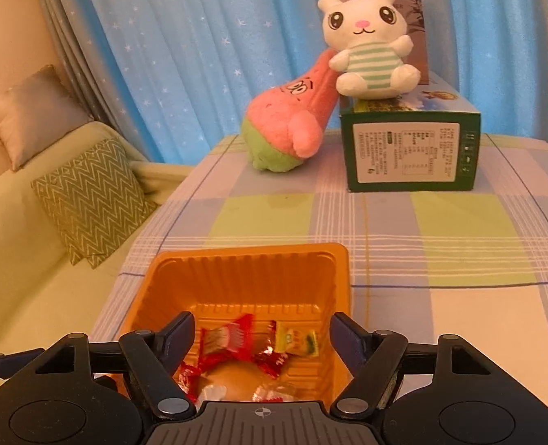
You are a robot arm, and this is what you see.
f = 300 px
The point at [81, 293] is how far from the green box @ [410, 149]? Use a full sentence. -> The direct distance between the green box @ [410, 149] and the point at [81, 293] works out to 1.057 m.
Let me check the distance from the point at [162, 104] to the point at [62, 205]. Use a full sentence. -> The vector from the point at [162, 104] to the point at [62, 205] has a length of 0.552 m.
how far apart the point at [393, 277] and the point at [328, 171]
Use a full sentence. -> The vector from the point at [393, 277] to the point at [328, 171] has a length of 0.244 m.
What's the depth to the green box @ [410, 149]? Use a full sentence. -> The estimated depth of the green box @ [410, 149] from the camera is 0.387 m.
What's the distance to the point at [81, 293] from the camera position? Use a full sentence. -> In camera coordinates, the point at [81, 293] has a depth of 0.897 m.
Which is nearest the camera out of the point at [328, 171] and the point at [62, 205]? Use a full sentence. -> Of the point at [328, 171] and the point at [62, 205], the one in front from the camera's view is the point at [328, 171].
What is the true 3D distance from the point at [479, 271] to the point at [360, 280]? Use a full sentence. -> The point at [479, 271] and the point at [360, 280] are 0.148 m apart.
